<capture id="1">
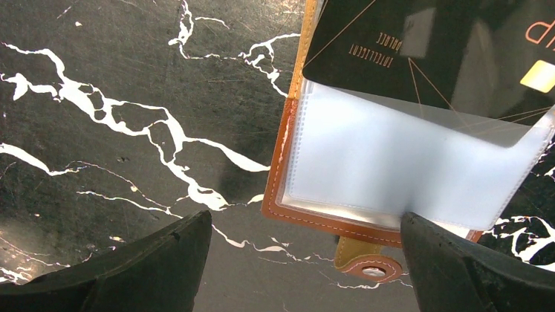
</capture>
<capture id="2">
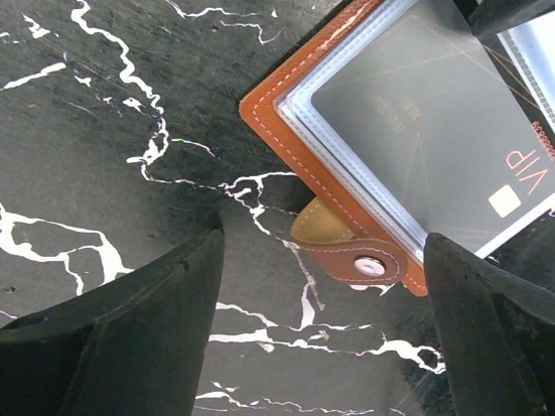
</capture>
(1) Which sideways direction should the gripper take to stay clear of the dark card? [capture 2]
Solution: left
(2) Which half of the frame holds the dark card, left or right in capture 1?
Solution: right
